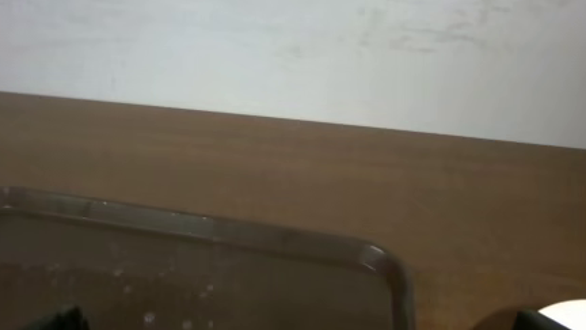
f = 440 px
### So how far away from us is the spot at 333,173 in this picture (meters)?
0.507 meters

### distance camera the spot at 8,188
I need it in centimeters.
41.9 centimeters

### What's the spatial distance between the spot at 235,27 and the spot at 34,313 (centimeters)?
41.5 centimeters

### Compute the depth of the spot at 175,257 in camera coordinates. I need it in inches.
14.3 inches

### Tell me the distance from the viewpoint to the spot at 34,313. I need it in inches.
12.1 inches

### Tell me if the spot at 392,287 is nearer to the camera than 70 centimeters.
yep

